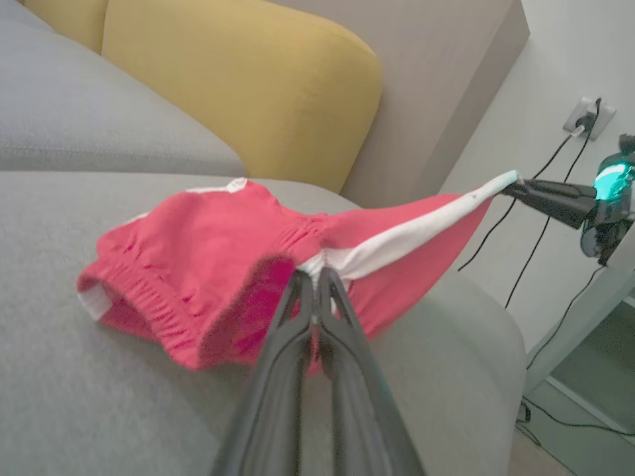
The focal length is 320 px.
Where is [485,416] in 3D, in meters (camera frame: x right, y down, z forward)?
(0.142, 0.150, 0.263)

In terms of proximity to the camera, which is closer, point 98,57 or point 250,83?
point 250,83

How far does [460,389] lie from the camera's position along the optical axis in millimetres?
275

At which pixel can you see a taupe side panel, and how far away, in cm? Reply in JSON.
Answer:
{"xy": [438, 99], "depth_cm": 85.2}

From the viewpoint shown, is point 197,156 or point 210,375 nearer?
point 210,375

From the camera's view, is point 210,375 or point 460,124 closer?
point 210,375

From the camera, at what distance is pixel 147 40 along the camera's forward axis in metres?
1.064

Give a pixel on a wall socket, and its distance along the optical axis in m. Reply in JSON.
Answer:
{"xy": [585, 119], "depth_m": 0.867}

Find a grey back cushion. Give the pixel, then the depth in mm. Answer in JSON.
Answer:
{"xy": [21, 112], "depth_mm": 450}

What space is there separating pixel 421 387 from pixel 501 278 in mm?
926

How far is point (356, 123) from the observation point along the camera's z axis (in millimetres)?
866

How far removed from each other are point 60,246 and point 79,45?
50.08 inches

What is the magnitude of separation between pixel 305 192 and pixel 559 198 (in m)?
0.386

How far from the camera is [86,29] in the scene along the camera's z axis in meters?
1.304

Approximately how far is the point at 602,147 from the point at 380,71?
0.629 meters

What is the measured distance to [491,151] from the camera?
1018 mm

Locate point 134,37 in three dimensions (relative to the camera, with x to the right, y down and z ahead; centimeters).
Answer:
(-63.5, -69.9, 111.3)

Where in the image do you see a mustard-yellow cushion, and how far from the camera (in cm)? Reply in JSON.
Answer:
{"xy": [246, 86], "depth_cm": 80.2}

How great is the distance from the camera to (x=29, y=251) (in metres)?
0.201

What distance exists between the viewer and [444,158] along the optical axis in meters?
0.978

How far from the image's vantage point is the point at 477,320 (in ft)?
1.341
